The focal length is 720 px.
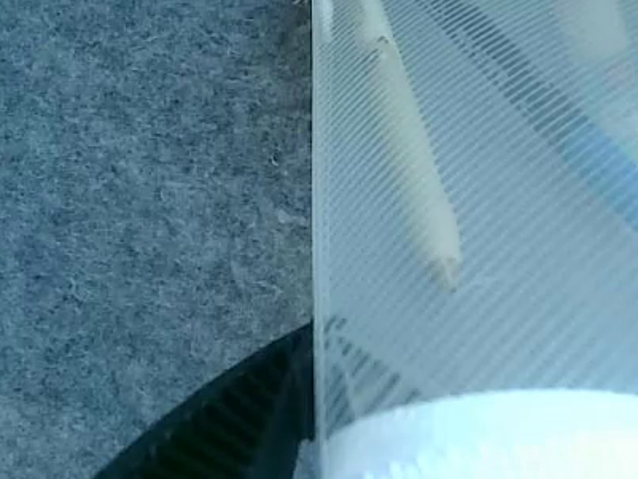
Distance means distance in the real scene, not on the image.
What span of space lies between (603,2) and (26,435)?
26.1cm

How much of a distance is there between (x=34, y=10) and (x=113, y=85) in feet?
0.124

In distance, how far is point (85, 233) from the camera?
0.910 ft

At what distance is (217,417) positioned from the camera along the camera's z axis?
0.345 ft

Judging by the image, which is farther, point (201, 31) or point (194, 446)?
point (201, 31)

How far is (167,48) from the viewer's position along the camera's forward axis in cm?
26.5

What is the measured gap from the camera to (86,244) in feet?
0.912

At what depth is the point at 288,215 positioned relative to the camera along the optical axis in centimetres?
27.4

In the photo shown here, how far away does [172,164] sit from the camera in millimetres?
272

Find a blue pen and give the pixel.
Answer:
(533, 99)

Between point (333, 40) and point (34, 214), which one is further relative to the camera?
point (34, 214)

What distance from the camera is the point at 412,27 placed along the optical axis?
0.704ft

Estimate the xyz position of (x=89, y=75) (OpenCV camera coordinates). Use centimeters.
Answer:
(-8.4, -6.0, 26.8)

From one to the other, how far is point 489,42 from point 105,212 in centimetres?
15.3

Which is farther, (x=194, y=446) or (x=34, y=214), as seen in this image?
(x=34, y=214)

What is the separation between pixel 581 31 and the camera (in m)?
0.211

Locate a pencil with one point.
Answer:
[404, 131]

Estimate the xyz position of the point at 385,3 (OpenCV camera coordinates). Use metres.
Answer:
(0.020, -0.071, 0.217)

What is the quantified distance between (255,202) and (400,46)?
0.293 feet

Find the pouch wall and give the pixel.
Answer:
(549, 212)
